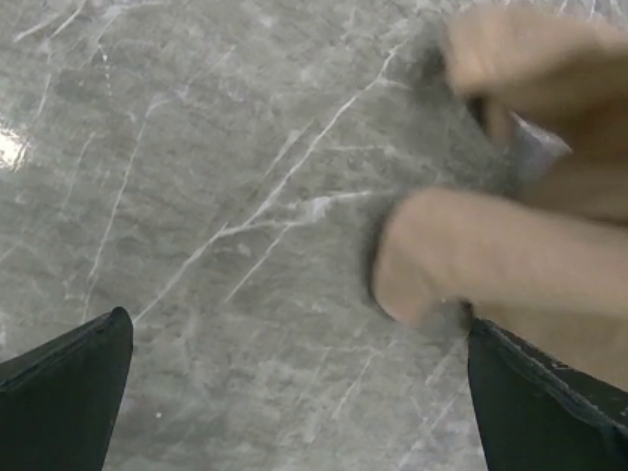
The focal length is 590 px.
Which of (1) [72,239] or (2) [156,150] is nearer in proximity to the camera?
(1) [72,239]

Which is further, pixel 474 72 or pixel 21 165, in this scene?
pixel 474 72

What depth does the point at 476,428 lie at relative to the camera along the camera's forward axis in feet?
1.402

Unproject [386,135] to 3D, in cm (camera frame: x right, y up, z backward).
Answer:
(4.7, 6.5, -38.2)

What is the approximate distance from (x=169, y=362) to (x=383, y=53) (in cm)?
23.3

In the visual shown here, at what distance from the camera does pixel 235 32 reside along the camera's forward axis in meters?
0.326

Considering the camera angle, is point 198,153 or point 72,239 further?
point 198,153

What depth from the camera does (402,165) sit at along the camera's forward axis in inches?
15.36

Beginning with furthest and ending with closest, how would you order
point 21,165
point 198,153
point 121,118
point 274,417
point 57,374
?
point 274,417
point 198,153
point 121,118
point 21,165
point 57,374

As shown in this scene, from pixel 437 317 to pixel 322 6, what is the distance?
217 mm

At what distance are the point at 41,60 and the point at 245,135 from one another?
107 mm

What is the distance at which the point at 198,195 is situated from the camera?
314 millimetres

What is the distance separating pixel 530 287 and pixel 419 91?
0.159m

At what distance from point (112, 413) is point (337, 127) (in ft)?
0.841

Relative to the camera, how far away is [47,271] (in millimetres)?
274

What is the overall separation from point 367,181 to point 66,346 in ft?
0.903

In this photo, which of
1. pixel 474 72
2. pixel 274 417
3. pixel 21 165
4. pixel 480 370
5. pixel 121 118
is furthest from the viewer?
pixel 474 72

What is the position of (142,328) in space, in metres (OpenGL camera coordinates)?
(-0.087, -0.047, -0.298)

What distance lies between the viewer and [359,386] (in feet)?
1.217

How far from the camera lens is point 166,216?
305 millimetres

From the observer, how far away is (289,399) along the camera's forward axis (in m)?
0.343

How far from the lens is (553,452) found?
9.2cm

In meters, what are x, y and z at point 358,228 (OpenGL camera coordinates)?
(0.028, 0.004, -0.370)
